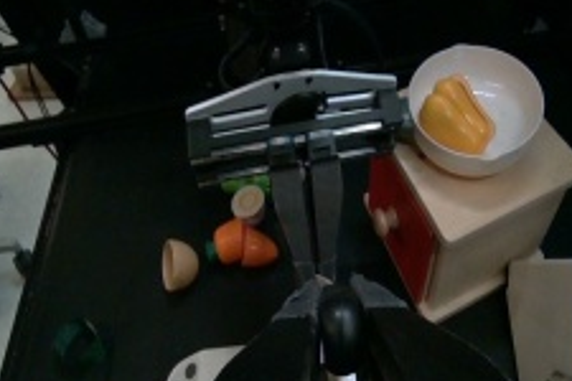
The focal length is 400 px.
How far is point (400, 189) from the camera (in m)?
0.370
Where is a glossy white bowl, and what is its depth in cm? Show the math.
Pixel: (502, 82)
Opposite edges: (410, 111), (542, 111)
Size in the image = 542 - 410 = 132 px
Actual size ≈ 11.1 cm
Distance from the camera = focal length * actual size / size in the image = 400 * 11.1 / 132 = 33.6 cm
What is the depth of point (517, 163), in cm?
34.8
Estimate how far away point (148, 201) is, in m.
0.502
